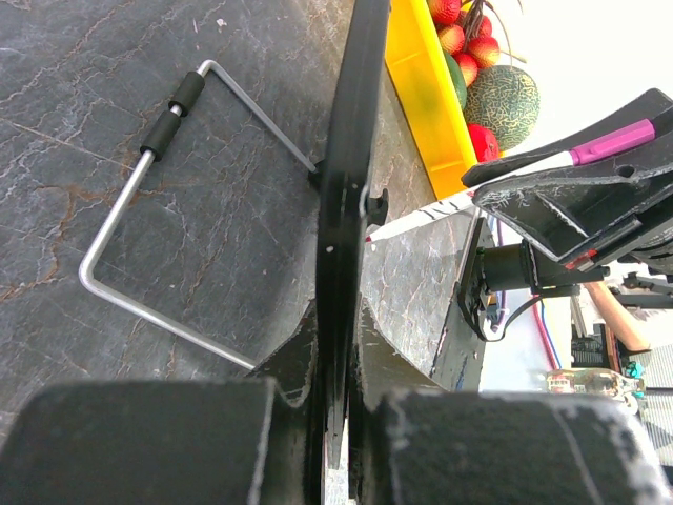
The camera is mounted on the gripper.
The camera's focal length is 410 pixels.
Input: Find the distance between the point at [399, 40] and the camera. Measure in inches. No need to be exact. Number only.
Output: 17
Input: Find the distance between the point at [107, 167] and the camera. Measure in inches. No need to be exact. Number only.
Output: 7
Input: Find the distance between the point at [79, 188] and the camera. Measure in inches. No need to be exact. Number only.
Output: 7
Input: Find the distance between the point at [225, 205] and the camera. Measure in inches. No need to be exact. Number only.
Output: 9
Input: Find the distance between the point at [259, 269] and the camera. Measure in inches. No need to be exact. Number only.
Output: 10
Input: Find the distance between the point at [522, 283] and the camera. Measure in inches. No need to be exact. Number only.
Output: 22
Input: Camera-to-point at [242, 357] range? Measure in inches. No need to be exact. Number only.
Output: 9
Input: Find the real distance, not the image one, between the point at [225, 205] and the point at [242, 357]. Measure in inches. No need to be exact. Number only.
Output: 3
